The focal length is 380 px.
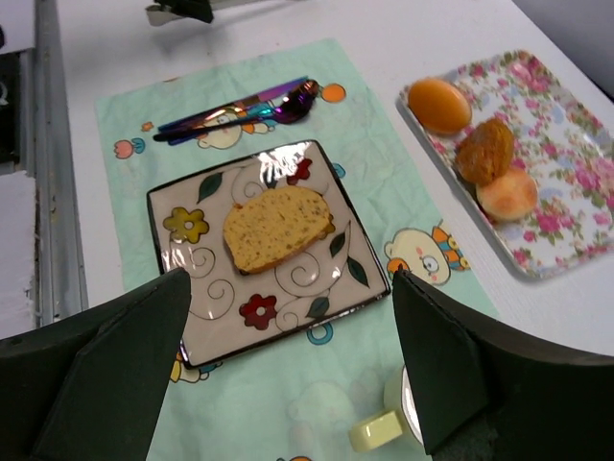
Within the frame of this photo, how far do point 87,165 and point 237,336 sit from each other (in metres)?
0.300

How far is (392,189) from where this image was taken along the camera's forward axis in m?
0.443

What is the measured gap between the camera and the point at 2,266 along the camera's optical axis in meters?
0.406

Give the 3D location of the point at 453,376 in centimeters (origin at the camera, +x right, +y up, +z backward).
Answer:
(3.6, -3.4, -9.2)

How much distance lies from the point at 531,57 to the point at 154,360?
0.612m

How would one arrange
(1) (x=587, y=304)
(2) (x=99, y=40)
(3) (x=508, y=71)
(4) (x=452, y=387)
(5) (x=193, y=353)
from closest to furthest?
1. (4) (x=452, y=387)
2. (5) (x=193, y=353)
3. (1) (x=587, y=304)
4. (3) (x=508, y=71)
5. (2) (x=99, y=40)

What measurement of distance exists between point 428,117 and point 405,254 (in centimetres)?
18.1

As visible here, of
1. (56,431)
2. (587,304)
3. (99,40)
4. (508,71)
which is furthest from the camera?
(99,40)

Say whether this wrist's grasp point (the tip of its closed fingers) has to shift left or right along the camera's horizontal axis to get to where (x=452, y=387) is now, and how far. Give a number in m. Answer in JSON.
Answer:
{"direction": "right", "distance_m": 0.042}

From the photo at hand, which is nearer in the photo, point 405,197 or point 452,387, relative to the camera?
point 452,387

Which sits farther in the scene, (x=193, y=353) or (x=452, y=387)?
(x=193, y=353)

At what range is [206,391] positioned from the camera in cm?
35.0

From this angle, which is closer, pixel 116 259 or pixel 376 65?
pixel 116 259

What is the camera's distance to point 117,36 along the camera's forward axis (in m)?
0.578

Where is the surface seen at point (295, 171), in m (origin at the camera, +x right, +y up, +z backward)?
(-0.015, 0.076, -0.443)

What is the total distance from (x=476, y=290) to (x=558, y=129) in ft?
0.849

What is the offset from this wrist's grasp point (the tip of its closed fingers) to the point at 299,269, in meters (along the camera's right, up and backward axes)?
(-0.002, -0.018, -0.243)

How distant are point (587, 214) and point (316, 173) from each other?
1.027 feet

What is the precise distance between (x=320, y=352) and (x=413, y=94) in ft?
1.085

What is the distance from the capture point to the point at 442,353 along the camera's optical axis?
99 mm

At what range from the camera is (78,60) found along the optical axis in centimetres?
55.5

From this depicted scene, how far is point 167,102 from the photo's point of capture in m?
0.512

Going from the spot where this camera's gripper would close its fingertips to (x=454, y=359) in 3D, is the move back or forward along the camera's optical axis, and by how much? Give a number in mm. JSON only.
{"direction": "back", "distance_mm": 58}

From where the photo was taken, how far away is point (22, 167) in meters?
0.470

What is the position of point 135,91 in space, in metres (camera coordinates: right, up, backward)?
(-0.241, 0.203, -0.523)

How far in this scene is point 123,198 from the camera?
44.5cm

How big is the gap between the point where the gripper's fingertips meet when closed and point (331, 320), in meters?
0.223
